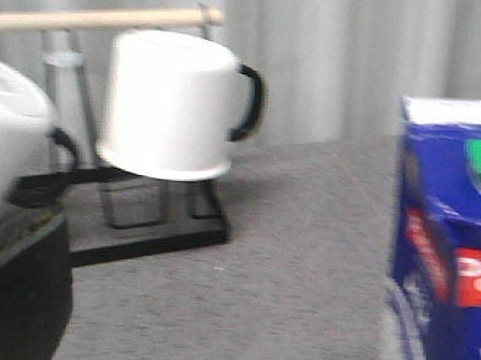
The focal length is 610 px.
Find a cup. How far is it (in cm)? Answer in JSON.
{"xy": [174, 81], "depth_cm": 40.8}
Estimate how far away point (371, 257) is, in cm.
49.3
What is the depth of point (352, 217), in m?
0.55
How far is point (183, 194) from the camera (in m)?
0.56
